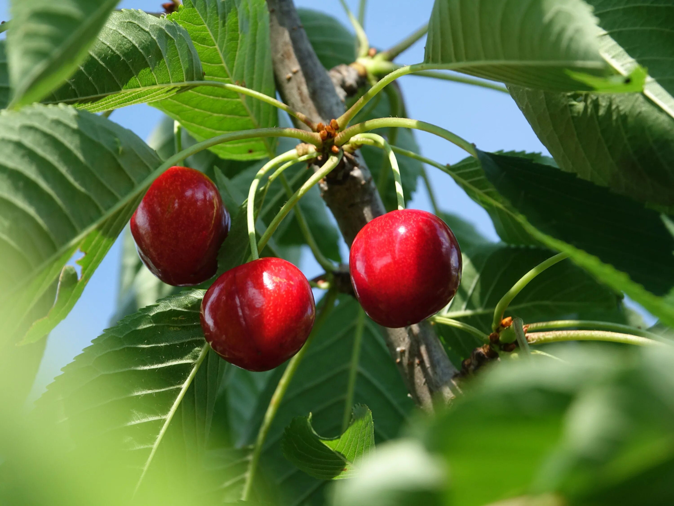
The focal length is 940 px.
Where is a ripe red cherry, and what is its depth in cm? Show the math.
Location: (180, 227)
Edge pixels: (179, 285), (183, 166)
Span in pixels = sqrt((183 - 179)^2 + (285 - 166)^2) = 119 px
Physical span: about 2.5 cm
Distance = focal length * physical span / span in pixels = 940 * 2.5 / 119 = 19.7 cm
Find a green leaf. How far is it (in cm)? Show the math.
Location: (142, 390)
Edge pixels: (96, 453), (203, 291)
Span in pixels = sqrt((203 - 96)^2 + (453 - 291)^2) = 194 px
Physical span: about 4.0 cm
Distance = focal length * physical span / span in pixels = 940 * 4.0 / 194 = 19.4 cm
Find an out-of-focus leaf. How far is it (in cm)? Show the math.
Location: (131, 65)
Edge pixels: (42, 101), (191, 40)
Span in pixels = sqrt((191 - 42)^2 + (101 - 40)^2) = 161 px
Physical span: about 3.3 cm
Distance = focal length * physical span / span in pixels = 940 * 3.3 / 161 = 19.3 cm
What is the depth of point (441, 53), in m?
0.183
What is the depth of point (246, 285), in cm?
17.8
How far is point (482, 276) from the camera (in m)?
0.240
